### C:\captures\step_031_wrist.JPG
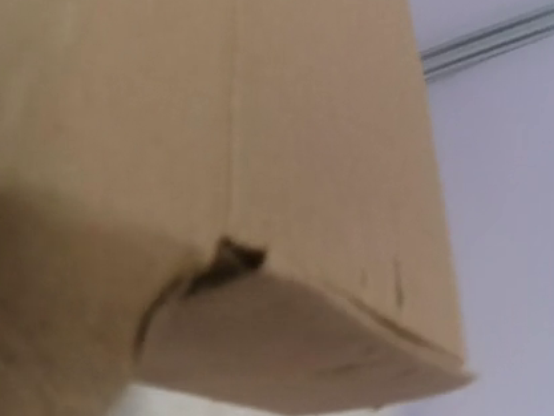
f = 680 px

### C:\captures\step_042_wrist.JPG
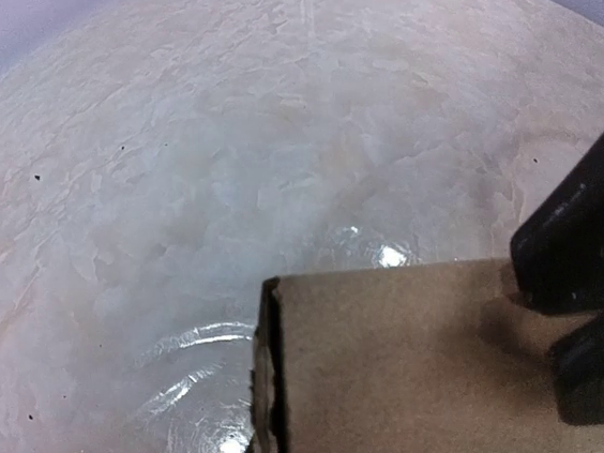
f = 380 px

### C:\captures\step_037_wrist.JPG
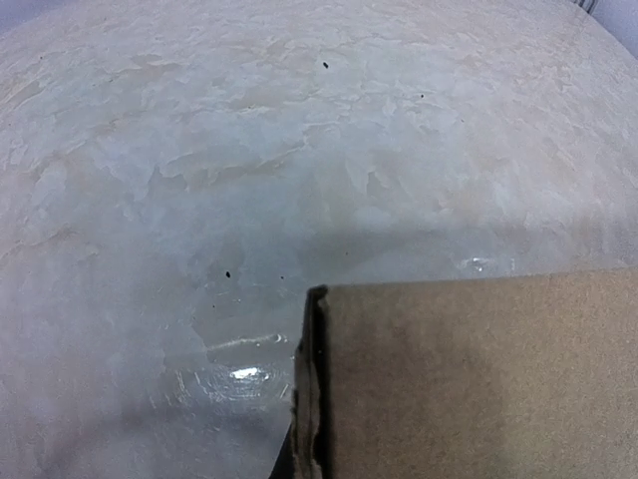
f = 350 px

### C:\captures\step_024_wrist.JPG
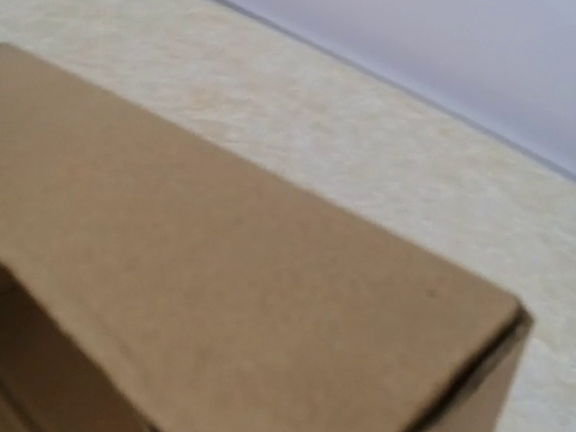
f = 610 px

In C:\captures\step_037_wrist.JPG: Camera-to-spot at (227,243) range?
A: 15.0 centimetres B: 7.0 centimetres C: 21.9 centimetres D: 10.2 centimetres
A
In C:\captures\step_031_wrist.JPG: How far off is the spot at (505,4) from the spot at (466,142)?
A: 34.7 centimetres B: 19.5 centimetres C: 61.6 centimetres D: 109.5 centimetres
B
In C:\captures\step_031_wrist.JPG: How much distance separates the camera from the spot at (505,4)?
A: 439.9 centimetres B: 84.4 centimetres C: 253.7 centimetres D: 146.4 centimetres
B
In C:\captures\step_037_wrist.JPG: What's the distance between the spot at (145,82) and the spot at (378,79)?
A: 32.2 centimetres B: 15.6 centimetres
B
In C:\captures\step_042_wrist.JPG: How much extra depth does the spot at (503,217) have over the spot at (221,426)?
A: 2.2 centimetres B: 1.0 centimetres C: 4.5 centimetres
C
